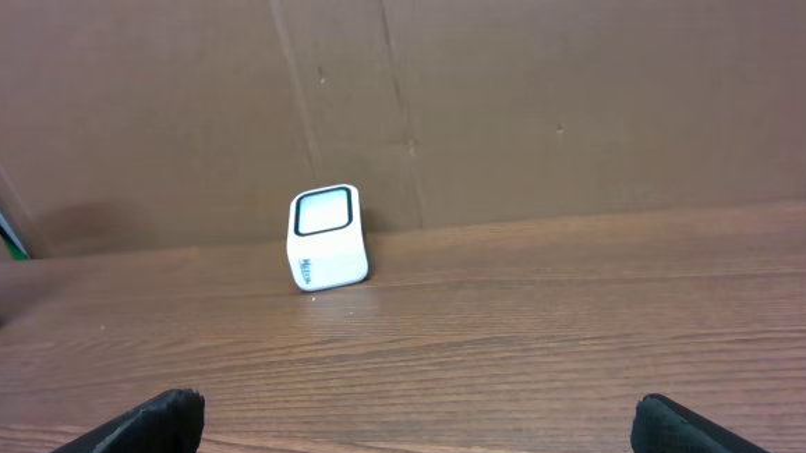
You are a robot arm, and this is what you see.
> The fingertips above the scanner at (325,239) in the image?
No.
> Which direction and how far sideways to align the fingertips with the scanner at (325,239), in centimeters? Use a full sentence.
The lateral move that lines the hand up with the scanner at (325,239) is 11.1 centimeters left.
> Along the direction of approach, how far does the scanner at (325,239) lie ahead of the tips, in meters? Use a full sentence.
Depth-wise, along the approach, the scanner at (325,239) lies in front of the fingers by 0.411 meters.
